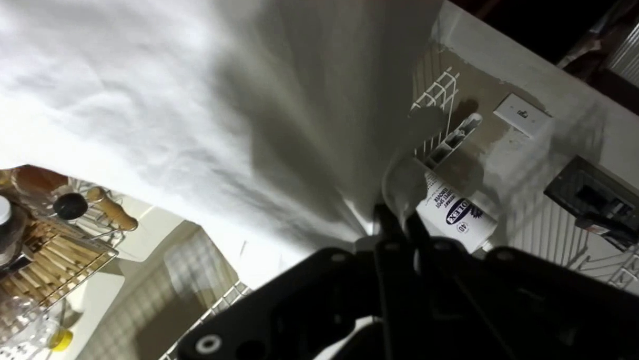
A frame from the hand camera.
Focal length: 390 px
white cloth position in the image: 283,108
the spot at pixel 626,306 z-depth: 9.5 centimeters
